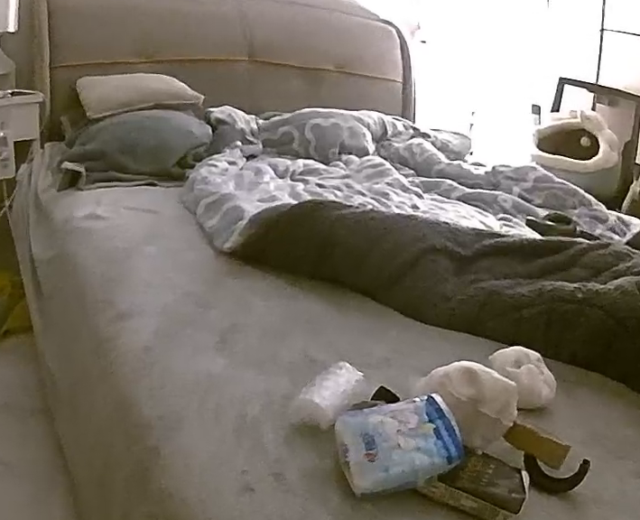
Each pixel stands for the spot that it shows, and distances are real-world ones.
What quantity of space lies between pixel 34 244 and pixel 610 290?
1.16m

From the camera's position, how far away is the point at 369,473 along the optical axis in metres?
0.32

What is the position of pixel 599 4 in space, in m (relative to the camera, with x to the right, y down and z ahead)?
(1.332, -1.264, 2.173)

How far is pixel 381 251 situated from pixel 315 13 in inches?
69.89

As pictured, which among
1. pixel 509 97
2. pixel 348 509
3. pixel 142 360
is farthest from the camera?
pixel 509 97

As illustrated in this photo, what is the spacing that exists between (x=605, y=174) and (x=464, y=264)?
163.7 centimetres

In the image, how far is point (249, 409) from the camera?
0.41 m

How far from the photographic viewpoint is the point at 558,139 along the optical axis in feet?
6.91

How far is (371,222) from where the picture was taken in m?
0.66

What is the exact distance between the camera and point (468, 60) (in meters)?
2.65

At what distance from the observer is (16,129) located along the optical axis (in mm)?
1476

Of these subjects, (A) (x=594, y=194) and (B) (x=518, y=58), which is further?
(B) (x=518, y=58)

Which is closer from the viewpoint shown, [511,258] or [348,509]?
[348,509]

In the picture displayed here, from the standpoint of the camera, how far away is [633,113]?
2.08m

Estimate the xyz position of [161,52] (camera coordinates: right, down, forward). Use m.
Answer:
(-0.506, -0.737, 1.775)

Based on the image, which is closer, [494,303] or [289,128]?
[494,303]

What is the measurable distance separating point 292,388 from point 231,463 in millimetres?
104

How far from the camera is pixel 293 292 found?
0.66m

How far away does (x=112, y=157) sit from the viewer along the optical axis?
4.204 ft

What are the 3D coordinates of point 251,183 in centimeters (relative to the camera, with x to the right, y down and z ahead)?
(-13.7, -16.0, 114.5)

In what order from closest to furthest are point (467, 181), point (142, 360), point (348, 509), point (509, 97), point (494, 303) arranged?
point (348, 509), point (142, 360), point (494, 303), point (467, 181), point (509, 97)

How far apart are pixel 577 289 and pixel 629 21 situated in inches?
87.05

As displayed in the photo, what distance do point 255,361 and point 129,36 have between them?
160.5cm
